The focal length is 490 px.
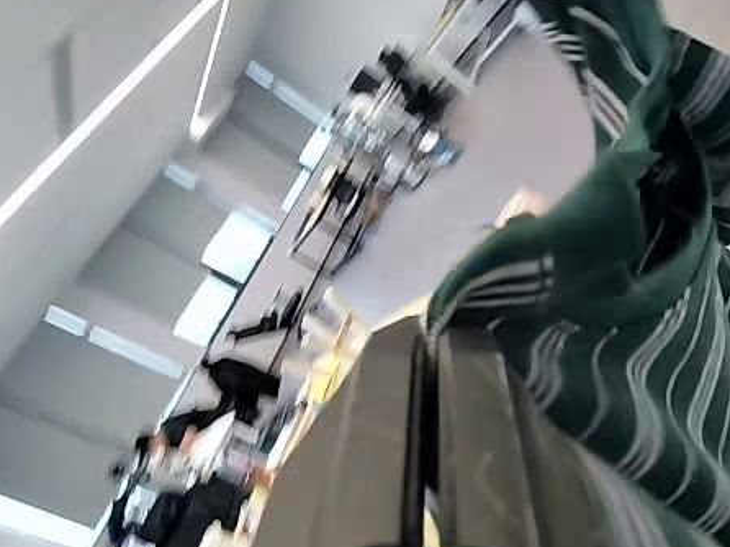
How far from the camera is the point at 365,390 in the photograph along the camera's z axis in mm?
76

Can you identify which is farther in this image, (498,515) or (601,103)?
(601,103)

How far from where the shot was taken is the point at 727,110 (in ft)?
0.461

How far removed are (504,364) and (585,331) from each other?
0.052 metres

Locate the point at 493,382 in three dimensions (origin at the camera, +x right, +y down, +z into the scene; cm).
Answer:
(2.0, 1.7, 7.4)

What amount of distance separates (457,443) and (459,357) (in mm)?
17

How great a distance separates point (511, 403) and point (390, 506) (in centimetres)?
2.4

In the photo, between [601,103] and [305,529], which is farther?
[601,103]

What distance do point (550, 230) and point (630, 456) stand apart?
0.059 m

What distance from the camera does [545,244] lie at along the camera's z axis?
105 millimetres

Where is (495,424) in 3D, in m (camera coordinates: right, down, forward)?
(0.018, 0.021, 0.068)

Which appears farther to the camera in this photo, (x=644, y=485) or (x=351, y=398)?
(x=644, y=485)

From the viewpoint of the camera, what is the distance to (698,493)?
0.398 feet

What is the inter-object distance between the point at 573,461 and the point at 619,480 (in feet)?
0.148

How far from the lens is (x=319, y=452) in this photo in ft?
0.223

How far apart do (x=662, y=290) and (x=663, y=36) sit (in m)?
0.075

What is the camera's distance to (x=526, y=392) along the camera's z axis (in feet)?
0.243

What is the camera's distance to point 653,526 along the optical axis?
91 mm

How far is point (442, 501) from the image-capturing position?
2.33 inches

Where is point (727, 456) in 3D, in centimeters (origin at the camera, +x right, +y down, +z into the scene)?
(10.6, 5.3, 13.5)

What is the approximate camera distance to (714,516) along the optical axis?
0.397ft
